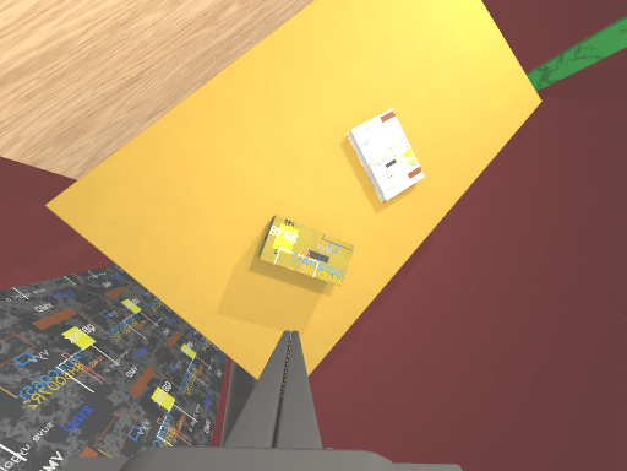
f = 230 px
Seen from the camera, the box at pixel (305,250) lies at a depth of 0.43 m.
The point at (94,114) is at a depth of 0.50 m.
The distance between the lens and the book at pixel (386,155) is 0.53 m.
Seen from the camera, the point at (456,344) lies further off than the point at (284,255) by about 1.03 m.
The point at (513,37) sits 1.56 m from the camera.
Of the point at (276,314) and the point at (218,432), the one farther from the camera is the point at (218,432).
